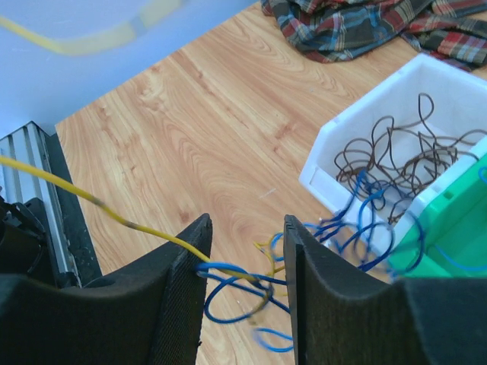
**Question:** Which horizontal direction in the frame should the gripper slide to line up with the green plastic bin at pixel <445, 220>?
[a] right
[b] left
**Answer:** [a]

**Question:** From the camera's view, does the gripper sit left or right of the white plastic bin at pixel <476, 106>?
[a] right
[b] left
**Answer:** [b]

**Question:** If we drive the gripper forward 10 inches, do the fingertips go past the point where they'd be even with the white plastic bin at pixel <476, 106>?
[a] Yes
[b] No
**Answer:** [a]

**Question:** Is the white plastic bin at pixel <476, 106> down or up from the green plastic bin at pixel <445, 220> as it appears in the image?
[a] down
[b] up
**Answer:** [b]

